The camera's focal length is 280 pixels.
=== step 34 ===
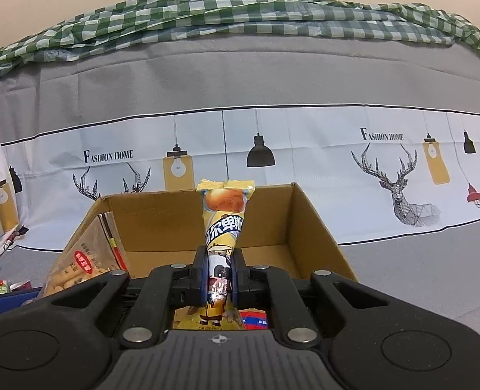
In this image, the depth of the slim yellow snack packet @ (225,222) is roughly fifteen centimetres.
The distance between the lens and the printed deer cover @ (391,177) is fifty-six centimetres.
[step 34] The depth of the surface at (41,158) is fifty-two centimetres.
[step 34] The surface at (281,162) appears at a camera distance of fifty-six centimetres.
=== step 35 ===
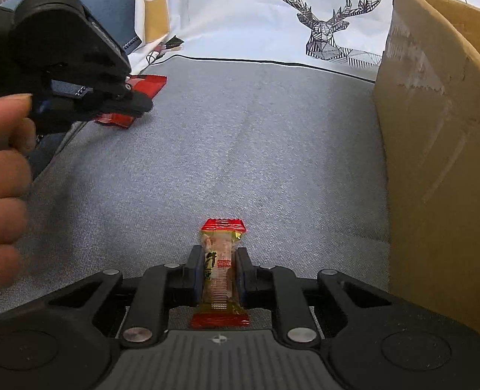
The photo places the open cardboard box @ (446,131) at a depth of eleven centimetres.
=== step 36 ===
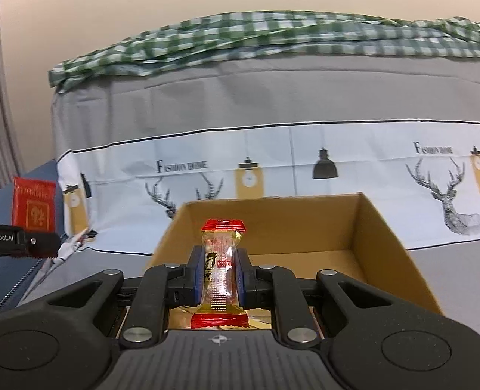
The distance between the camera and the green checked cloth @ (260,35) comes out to fifty-seven centimetres.
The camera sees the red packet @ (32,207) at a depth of twenty centimetres.
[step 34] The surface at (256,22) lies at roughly fifty-two centimetres from the camera.
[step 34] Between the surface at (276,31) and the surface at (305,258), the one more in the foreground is the surface at (305,258).
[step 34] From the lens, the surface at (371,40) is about fifty-six centimetres away.
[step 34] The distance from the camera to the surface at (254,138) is fifty-six centimetres.
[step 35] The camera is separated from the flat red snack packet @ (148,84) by twenty-eight centimetres.
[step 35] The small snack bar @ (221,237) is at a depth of fourteen centimetres.
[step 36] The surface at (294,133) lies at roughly sixty centimetres from the camera.
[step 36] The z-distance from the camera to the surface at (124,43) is sixty-two centimetres.
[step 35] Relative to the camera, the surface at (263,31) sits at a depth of thirty-six centimetres.
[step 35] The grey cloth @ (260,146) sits twenty-three centimetres from the camera.
